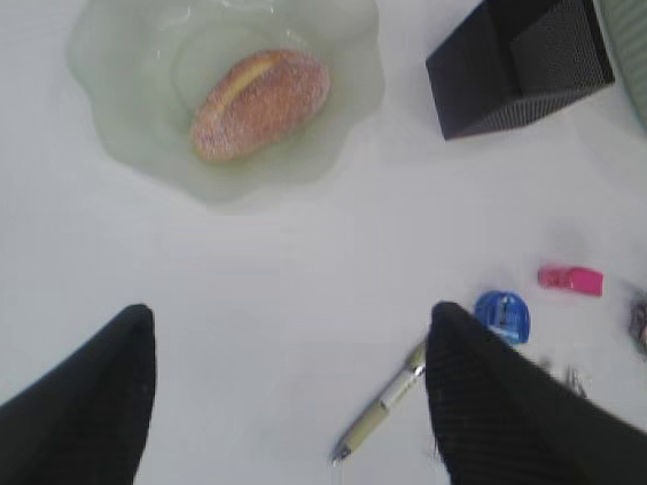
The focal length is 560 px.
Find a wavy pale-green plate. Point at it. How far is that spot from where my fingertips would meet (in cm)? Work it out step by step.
Where the fingertips would meet: pixel (291, 345), depth ≈ 12.0 cm
Wavy pale-green plate: pixel (132, 48), depth ≈ 41.8 cm
Ahead = object depth − fingertip depth = 41.8 − 12.0 = 29.8 cm
Right of the fingertips ≈ -11.2 cm
Down from the fingertips ≈ -14.1 cm
Straight-line distance = √(ahead² + right² + down²) = √(29.8² + (-11.2)² + (-14.1)²) = 34.8 cm
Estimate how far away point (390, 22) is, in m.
0.46
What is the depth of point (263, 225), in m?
0.43
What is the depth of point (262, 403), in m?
0.41
